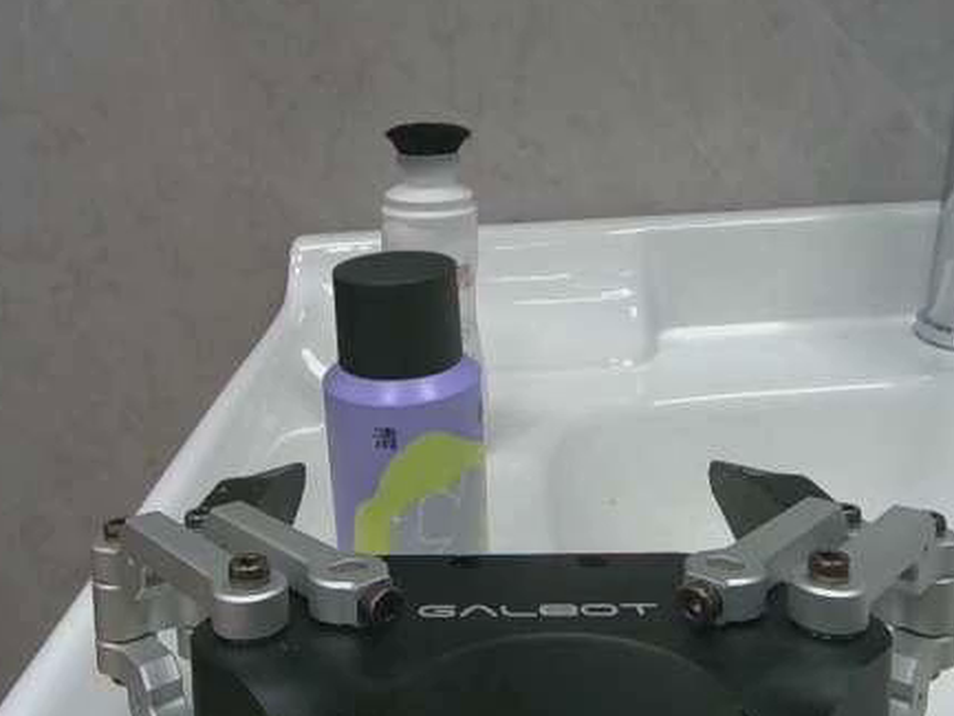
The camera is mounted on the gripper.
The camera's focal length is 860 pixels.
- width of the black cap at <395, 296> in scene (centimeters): 3.0
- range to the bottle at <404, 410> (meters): 0.206
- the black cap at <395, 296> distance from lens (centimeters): 20.8
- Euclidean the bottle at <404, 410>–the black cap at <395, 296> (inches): 1.1
